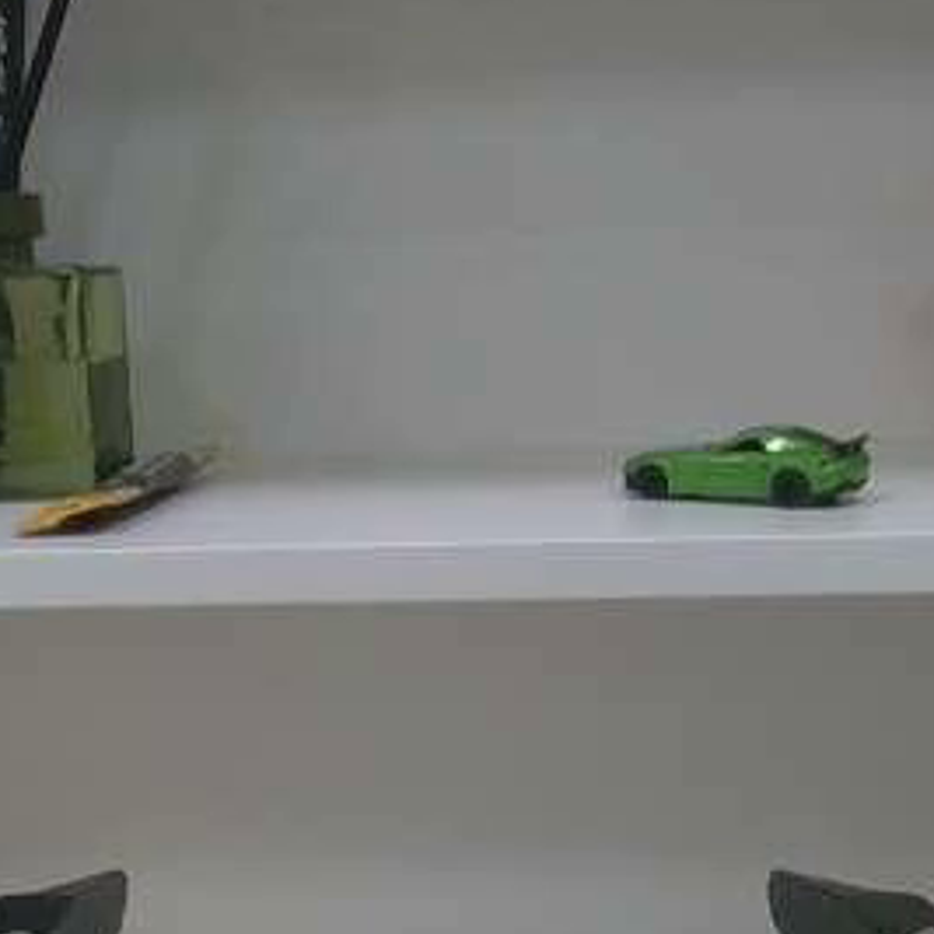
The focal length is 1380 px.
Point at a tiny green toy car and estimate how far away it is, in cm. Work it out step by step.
Location: (750, 467)
Edge pixels: (624, 467), (872, 467)
Size in pixels = 872 - 624 = 248 px
Real size ≈ 8.1 cm
Distance = focal length * real size / size in pixels = 1380 * 8.1 / 248 = 45.1 cm
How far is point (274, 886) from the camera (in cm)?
69.5
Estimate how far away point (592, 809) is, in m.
0.673
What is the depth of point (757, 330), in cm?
62.0
